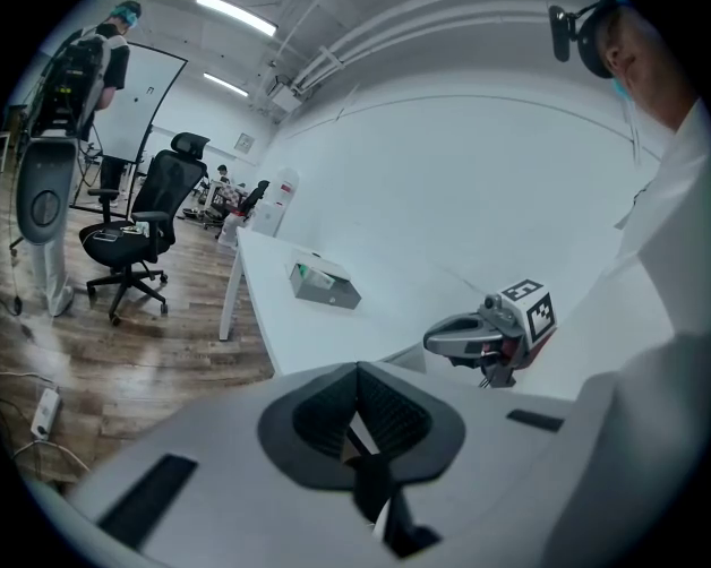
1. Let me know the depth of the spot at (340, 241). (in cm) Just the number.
111.1
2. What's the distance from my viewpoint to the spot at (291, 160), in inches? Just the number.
85.0
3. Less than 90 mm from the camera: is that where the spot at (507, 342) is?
no
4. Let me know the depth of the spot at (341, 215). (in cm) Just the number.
114.9
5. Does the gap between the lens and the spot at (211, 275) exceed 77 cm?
yes
